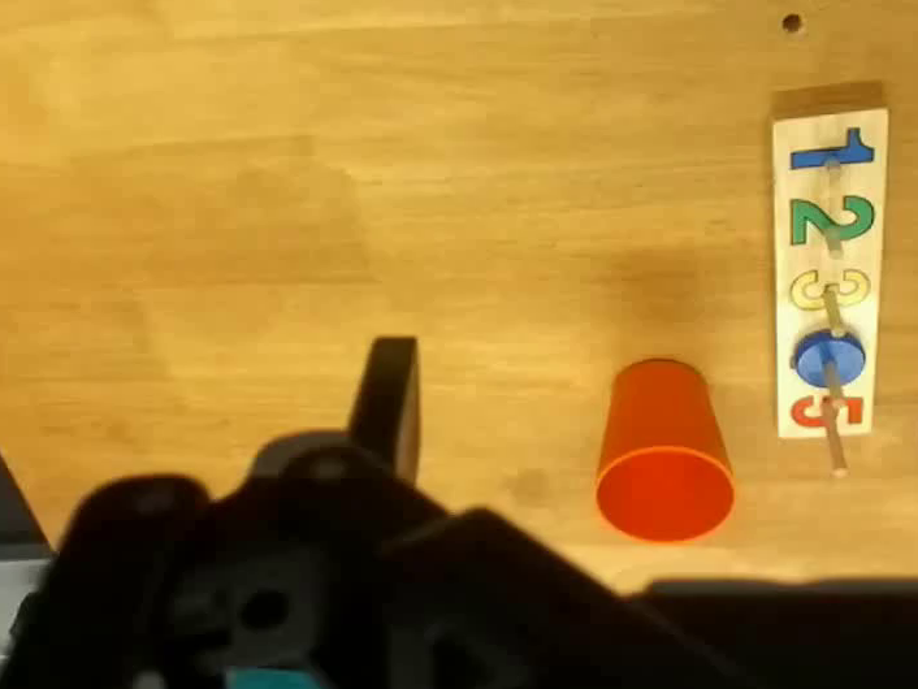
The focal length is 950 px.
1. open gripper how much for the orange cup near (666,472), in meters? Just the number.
0.065
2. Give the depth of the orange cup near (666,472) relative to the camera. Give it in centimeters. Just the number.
55.6
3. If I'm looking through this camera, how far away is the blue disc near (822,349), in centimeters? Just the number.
52.8
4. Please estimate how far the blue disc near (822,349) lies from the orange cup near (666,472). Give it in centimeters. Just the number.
11.4
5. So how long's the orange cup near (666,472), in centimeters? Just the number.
10.3
